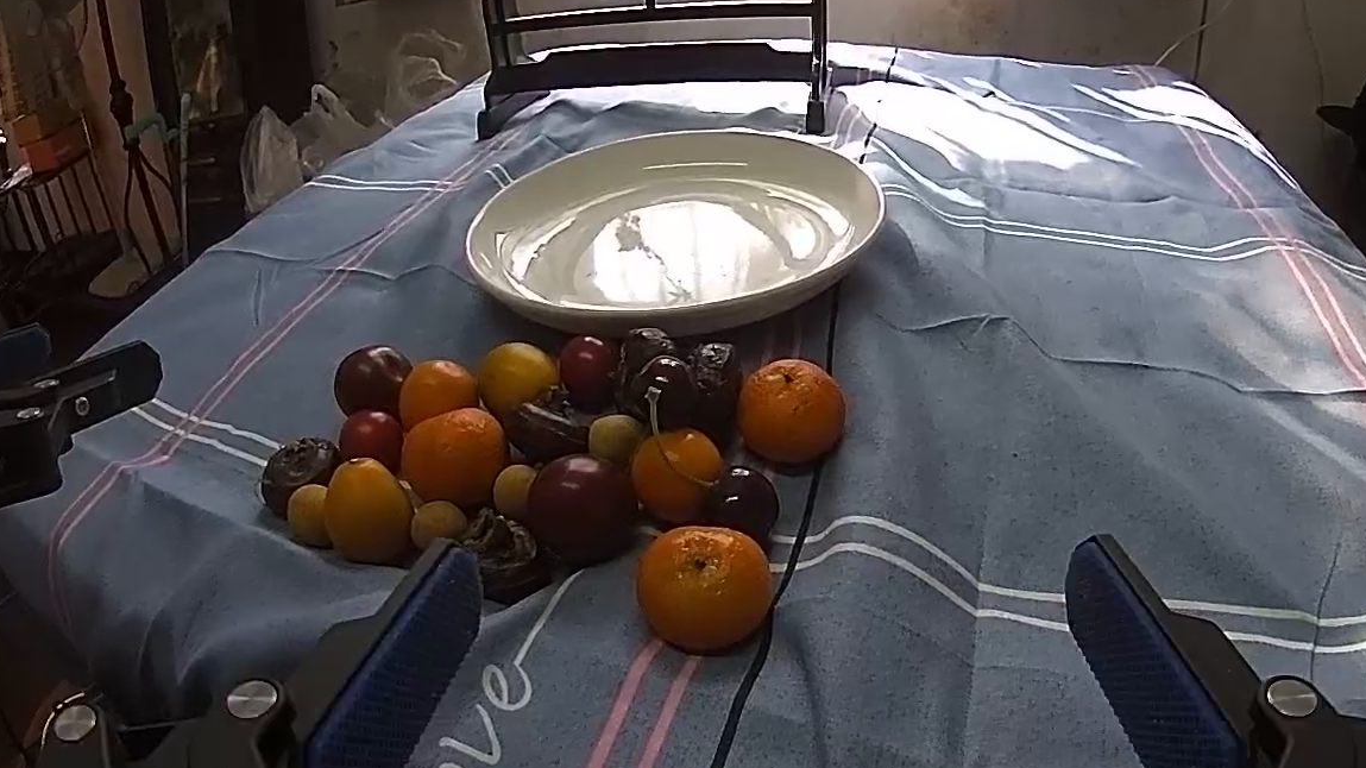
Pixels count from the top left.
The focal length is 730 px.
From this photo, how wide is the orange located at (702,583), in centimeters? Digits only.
4.3

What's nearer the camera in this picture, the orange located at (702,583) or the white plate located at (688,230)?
orange

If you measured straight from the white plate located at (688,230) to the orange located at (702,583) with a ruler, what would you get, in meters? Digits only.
0.293

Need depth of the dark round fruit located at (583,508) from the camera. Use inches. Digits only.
9.6

